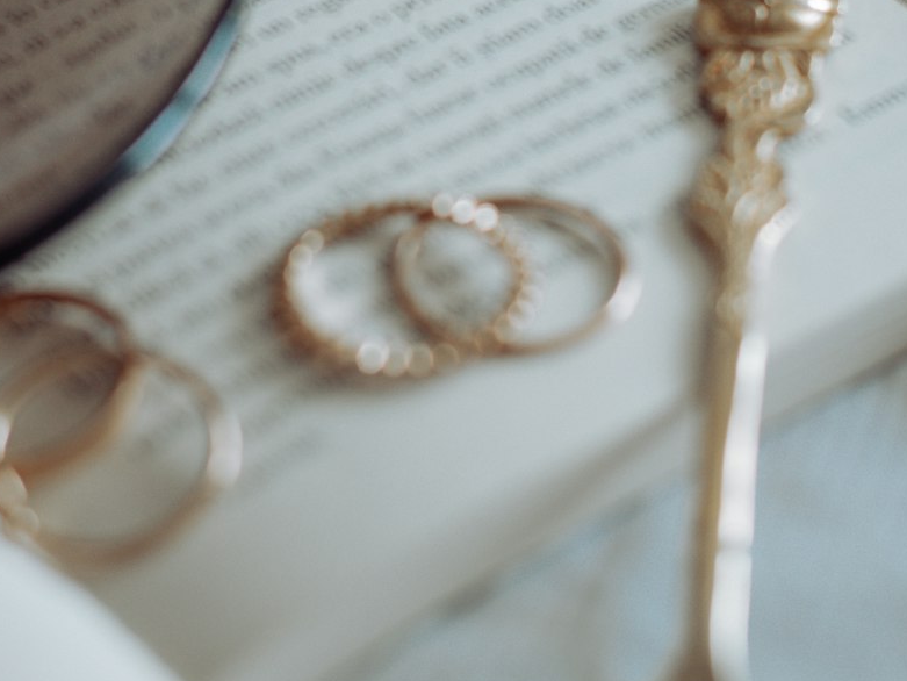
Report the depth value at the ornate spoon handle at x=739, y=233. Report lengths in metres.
roughly 0.227 metres
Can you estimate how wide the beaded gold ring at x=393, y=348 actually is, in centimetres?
roughly 2.0 centimetres
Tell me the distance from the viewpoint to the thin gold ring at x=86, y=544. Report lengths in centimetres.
roughly 21.1 centimetres
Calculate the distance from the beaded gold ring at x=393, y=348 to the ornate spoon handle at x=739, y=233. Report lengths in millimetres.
roughly 30 millimetres
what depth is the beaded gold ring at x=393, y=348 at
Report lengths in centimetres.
roughly 22.0 centimetres
